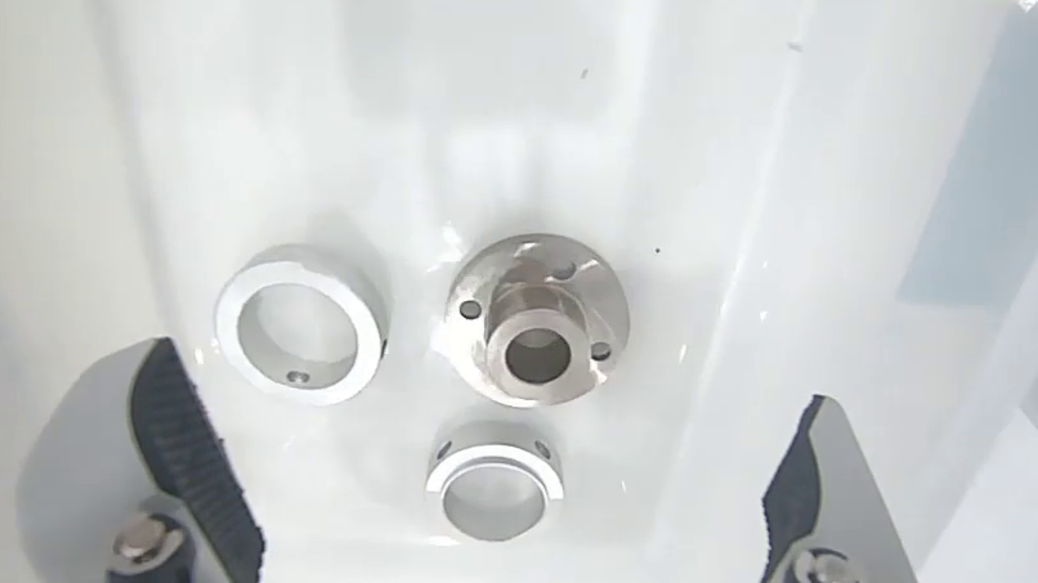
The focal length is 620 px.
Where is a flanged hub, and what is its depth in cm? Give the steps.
Position in the image: (590, 317)
Edge pixels: (444, 304), (628, 338)
Apparent size = sqrt((628 - 444)^2 + (338 - 304)^2) = 187 px
Actual size: about 5.7 cm
Depth = focal length * actual size / apparent size = 620 * 5.7 / 187 = 18.9 cm
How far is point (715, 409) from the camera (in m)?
0.209
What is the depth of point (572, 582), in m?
0.256
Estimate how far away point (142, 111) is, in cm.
16.5
